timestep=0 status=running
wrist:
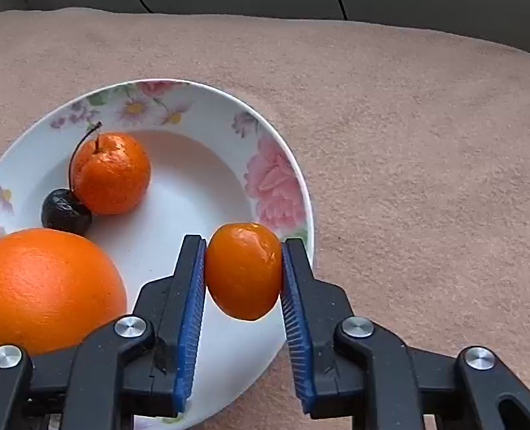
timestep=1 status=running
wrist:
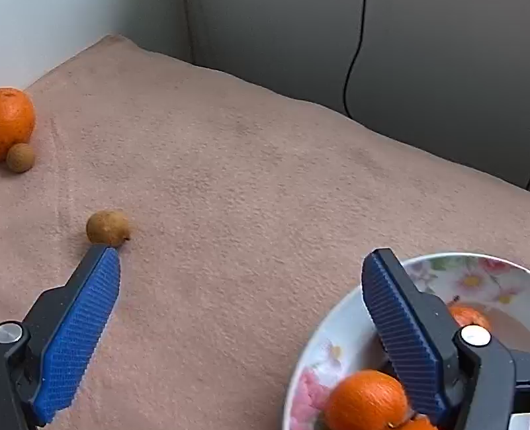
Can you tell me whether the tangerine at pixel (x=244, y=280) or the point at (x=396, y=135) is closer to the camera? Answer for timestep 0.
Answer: The tangerine at pixel (x=244, y=280) sits closer.
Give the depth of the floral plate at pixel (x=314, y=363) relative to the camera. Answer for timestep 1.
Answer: Estimated at 188 mm.
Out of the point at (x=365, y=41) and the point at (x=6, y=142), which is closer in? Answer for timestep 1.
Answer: The point at (x=6, y=142) is in front.
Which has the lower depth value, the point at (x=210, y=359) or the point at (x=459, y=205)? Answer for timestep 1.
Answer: The point at (x=210, y=359) is nearer.
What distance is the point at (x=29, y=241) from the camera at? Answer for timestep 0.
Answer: I'd say 131 mm.
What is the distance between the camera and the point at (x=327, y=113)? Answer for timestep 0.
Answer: The camera is 220 mm from the point at (x=327, y=113).
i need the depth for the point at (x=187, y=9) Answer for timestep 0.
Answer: Approximately 433 mm.
